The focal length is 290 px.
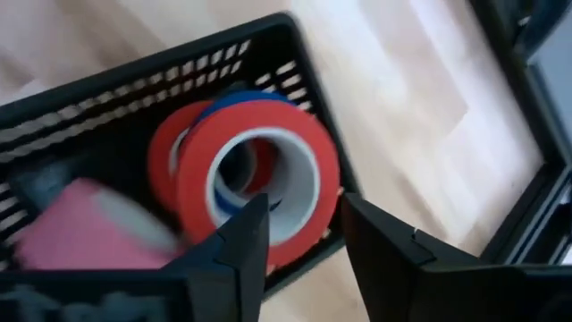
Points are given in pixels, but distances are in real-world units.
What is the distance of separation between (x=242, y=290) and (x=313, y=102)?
101 mm

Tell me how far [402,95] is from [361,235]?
0.17 metres

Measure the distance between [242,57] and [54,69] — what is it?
3.64 inches

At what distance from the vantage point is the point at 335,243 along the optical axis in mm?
147

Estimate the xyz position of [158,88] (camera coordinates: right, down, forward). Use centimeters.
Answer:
(-5.6, -3.2, 12.9)

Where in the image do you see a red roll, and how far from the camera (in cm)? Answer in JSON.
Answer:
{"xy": [259, 179], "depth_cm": 14.7}

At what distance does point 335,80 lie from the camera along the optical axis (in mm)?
204

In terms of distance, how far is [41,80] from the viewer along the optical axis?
0.14 meters

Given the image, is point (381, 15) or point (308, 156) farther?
point (381, 15)

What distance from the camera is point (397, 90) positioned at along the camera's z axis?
22.6 cm

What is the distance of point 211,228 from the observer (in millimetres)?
111

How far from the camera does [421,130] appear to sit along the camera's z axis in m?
0.24

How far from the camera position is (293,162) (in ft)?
0.44

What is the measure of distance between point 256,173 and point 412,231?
0.09 metres

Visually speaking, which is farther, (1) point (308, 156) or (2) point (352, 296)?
(2) point (352, 296)

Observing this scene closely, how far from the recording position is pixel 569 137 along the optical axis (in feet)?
0.99

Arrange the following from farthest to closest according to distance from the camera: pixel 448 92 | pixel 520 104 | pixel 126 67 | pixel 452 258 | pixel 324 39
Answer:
pixel 520 104 > pixel 448 92 > pixel 324 39 > pixel 126 67 > pixel 452 258

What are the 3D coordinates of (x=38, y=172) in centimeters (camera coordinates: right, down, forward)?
(-11.8, 0.6, 13.9)
